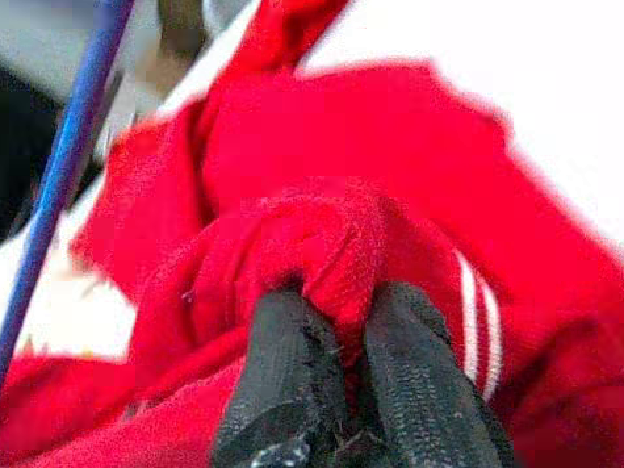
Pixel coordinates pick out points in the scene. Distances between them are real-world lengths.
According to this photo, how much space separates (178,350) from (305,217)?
5.5 centimetres

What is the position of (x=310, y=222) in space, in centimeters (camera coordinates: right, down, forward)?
(0.0, -0.2, 9.1)

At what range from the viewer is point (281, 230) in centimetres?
9.6

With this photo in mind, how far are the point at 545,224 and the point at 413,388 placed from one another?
123mm

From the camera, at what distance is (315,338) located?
0.241ft

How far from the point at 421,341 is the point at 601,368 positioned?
0.231 ft

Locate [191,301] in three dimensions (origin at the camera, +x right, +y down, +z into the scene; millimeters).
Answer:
(-28, 16, 121)

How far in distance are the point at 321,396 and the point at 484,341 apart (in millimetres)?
57

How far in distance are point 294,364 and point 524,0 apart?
9.68 inches

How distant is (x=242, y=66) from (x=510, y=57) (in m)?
0.249

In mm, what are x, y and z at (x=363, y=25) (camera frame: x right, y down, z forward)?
(36, -145, 376)

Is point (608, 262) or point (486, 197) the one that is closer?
point (608, 262)

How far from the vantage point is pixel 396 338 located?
71 mm

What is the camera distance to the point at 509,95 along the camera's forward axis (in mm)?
226

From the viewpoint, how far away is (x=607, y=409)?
112mm

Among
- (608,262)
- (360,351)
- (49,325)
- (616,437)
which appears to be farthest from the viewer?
(49,325)

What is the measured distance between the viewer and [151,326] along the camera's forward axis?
127mm

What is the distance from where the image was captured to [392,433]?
0.196 feet

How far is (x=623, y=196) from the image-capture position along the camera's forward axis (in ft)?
0.540

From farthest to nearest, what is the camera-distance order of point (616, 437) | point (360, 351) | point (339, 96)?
point (339, 96), point (616, 437), point (360, 351)

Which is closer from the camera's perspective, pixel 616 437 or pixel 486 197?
pixel 616 437

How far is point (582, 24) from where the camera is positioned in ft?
0.713

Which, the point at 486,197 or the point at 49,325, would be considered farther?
the point at 49,325
